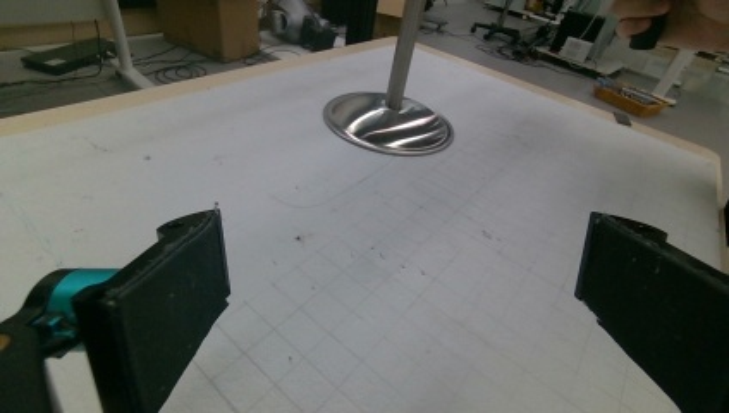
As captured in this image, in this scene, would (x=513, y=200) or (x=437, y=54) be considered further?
(x=437, y=54)

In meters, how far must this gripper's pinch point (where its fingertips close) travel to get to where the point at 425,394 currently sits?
0.121

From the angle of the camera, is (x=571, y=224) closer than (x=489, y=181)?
Yes

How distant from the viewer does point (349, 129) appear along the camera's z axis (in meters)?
0.392

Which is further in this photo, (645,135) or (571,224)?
(645,135)

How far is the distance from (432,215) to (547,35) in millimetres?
3758

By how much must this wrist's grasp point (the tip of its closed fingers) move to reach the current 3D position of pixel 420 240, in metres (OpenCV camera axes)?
(0.032, 0.018, 0.169)

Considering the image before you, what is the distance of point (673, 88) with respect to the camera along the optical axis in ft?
10.081

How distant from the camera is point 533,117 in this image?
508 mm

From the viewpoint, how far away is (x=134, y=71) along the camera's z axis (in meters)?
1.731

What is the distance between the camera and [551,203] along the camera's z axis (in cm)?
34.8

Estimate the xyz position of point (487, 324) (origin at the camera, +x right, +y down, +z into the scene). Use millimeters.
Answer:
(76, 73, 231)

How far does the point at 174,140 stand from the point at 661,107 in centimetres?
317.6

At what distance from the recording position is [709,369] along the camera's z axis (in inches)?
2.51

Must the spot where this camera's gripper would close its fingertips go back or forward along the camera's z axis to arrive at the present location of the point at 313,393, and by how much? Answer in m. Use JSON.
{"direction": "forward", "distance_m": 0.070}

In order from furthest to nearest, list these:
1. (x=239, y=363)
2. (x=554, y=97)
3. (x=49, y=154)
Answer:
(x=554, y=97), (x=49, y=154), (x=239, y=363)

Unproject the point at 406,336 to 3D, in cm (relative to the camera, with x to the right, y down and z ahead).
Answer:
(2.4, 7.5, 21.6)

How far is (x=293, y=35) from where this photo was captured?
2432 mm

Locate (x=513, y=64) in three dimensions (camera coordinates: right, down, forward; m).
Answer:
(1.179, -1.128, 2.956)

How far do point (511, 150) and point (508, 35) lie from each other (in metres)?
3.534

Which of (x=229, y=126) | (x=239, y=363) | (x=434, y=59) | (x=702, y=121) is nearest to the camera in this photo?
(x=239, y=363)

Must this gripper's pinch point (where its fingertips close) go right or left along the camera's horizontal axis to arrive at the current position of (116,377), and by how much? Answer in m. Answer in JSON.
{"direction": "left", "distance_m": 0.046}

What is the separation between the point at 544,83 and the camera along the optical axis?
2719 mm

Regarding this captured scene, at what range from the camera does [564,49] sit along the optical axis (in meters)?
3.060

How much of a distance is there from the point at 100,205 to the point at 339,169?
184 mm

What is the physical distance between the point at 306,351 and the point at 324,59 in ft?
1.546

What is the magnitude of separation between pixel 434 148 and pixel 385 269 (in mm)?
178
